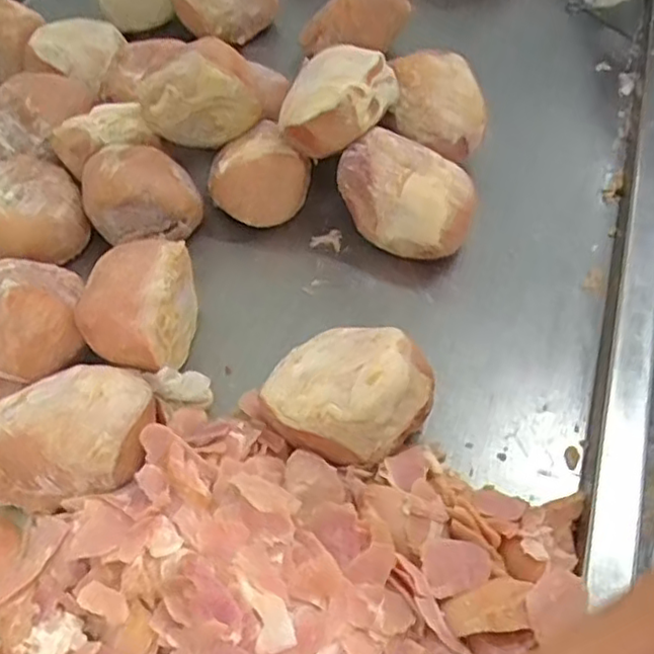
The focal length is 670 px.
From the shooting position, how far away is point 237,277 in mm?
769

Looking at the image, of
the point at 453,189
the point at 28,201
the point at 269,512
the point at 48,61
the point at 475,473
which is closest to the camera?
the point at 269,512

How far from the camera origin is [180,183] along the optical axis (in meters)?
0.77

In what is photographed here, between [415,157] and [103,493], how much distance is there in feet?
1.48

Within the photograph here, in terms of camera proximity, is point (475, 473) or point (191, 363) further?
point (191, 363)

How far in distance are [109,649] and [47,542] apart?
116mm

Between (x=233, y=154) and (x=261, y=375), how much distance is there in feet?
0.90

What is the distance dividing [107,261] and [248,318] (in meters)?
0.16

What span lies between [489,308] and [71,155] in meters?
0.52

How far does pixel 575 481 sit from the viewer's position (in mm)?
574

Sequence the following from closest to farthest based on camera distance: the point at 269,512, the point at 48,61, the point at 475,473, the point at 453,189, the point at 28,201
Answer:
the point at 269,512
the point at 475,473
the point at 453,189
the point at 28,201
the point at 48,61

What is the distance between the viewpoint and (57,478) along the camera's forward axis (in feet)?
1.85

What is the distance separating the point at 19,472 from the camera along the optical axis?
561mm

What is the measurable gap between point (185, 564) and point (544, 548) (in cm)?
27.0

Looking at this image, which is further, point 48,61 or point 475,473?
point 48,61

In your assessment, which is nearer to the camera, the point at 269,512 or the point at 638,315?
the point at 269,512

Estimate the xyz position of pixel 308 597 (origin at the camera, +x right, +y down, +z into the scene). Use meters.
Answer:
(-0.014, 0.199, 0.495)

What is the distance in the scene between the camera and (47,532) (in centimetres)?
57.1

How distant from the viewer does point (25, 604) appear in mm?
545

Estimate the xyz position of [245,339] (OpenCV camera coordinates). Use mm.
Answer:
(-88, 14, 725)

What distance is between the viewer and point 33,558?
56.7 centimetres

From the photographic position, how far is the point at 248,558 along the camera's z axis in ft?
1.69

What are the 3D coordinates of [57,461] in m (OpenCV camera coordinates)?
(-0.222, 0.111, 0.556)
